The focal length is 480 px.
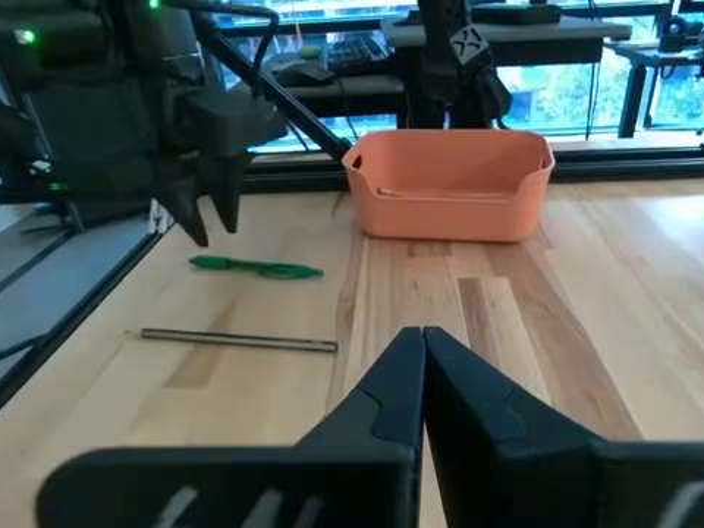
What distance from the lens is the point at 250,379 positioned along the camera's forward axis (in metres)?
0.332

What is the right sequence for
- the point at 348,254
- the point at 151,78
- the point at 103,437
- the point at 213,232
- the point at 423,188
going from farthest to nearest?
1. the point at 423,188
2. the point at 213,232
3. the point at 348,254
4. the point at 151,78
5. the point at 103,437

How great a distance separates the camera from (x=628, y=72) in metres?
2.458

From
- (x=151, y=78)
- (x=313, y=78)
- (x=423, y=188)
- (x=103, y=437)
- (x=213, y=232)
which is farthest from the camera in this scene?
(x=313, y=78)

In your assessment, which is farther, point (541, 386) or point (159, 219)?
point (159, 219)

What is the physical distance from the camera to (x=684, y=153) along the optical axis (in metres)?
0.617

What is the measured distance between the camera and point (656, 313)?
1.162ft

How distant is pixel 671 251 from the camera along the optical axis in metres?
0.432

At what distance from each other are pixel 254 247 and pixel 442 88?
0.286 meters

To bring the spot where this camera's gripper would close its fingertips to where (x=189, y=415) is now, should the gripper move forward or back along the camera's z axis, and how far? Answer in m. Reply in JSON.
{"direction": "forward", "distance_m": 0.199}

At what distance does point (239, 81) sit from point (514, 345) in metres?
0.470

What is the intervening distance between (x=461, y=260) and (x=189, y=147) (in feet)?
0.837

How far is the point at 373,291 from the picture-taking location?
41.5 centimetres

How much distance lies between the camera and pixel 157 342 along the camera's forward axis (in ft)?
1.231

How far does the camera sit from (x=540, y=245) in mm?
460

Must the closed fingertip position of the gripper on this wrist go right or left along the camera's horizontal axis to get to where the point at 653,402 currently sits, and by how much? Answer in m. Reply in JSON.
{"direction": "right", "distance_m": 0.168}

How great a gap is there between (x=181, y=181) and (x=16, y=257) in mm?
2590

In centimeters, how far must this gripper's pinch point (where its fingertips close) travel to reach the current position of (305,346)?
25.4

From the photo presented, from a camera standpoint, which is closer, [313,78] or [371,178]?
[371,178]

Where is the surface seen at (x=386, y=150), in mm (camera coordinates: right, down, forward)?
(41, -135, 564)

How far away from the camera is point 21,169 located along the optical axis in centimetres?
65.9

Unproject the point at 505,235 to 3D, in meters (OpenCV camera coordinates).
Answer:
(0.151, -0.028, 0.459)

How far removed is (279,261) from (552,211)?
1.007 ft

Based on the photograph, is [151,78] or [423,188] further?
[423,188]

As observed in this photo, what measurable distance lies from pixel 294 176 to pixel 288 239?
0.152 metres

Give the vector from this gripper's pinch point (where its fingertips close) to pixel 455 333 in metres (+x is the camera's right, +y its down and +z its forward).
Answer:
(0.061, 0.034, 0.247)

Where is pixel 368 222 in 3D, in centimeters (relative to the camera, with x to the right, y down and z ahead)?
(1.8, -4.2, 48.2)
